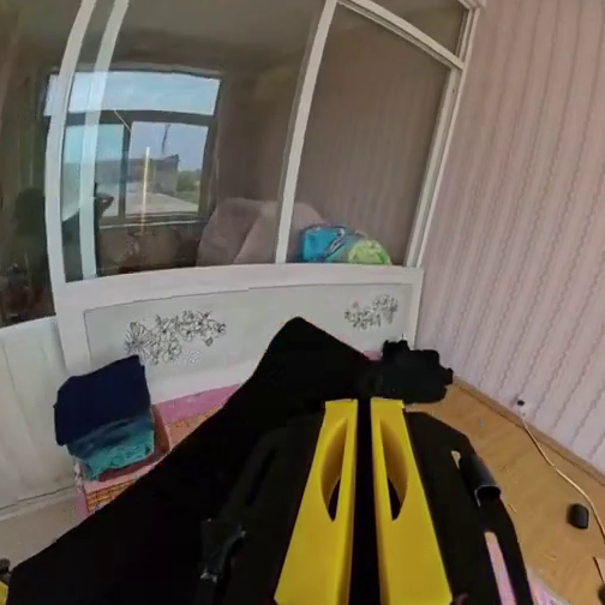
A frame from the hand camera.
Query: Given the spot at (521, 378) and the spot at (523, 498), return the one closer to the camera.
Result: The spot at (523, 498).
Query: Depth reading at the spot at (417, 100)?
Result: 5.9 feet.
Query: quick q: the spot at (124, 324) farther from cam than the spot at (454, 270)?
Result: No.
